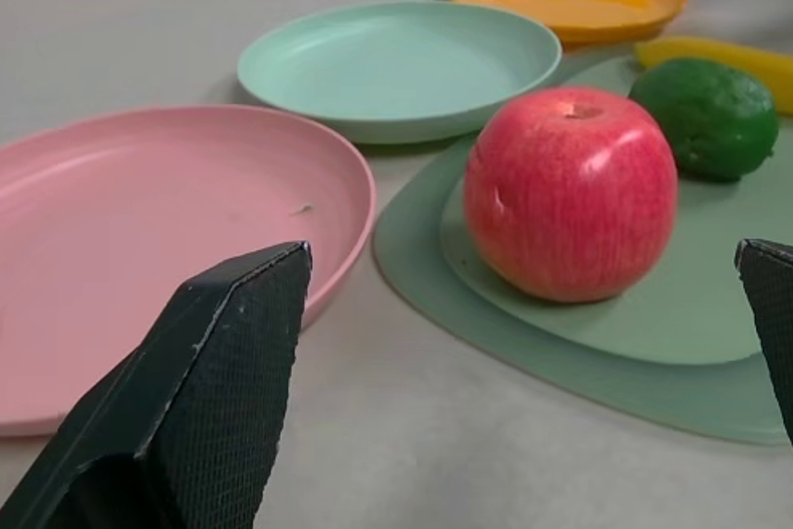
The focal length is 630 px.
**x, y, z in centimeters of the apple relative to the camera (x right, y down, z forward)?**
3.3, -1.1, 20.0

